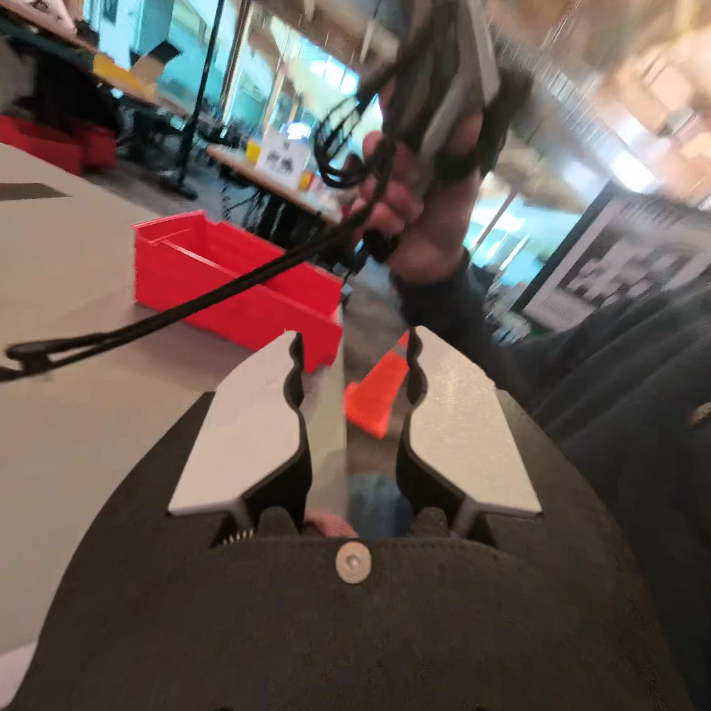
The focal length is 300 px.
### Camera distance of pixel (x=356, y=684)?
About 0.038 m from the camera.

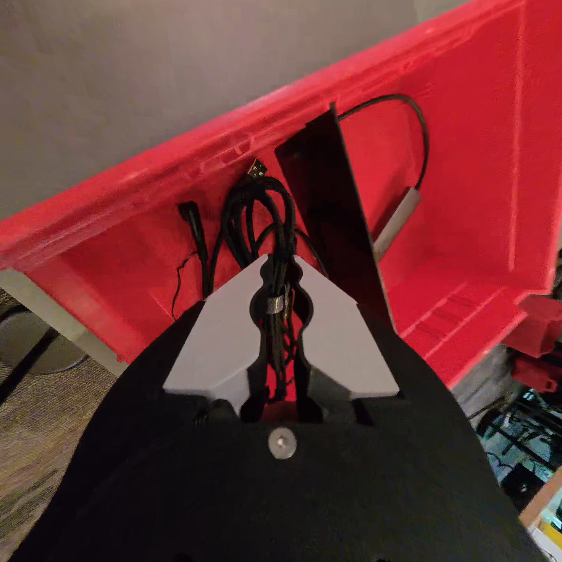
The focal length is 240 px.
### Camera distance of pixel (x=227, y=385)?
About 0.065 m from the camera.

